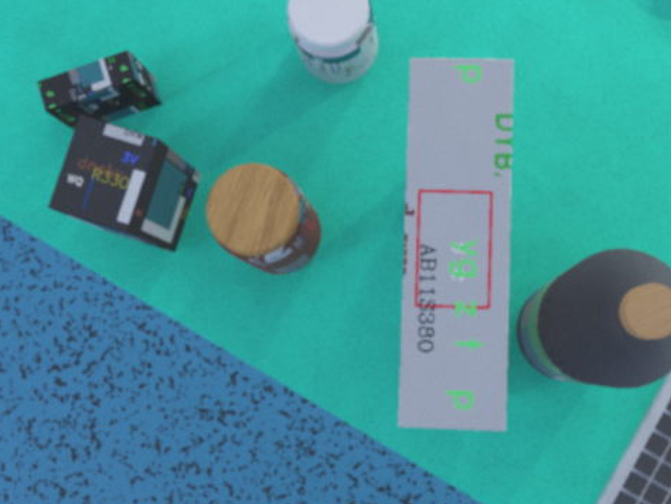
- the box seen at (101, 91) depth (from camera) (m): 0.773
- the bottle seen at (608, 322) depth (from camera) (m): 0.505
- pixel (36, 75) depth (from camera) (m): 0.861
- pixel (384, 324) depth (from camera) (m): 0.798
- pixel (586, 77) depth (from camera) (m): 0.806
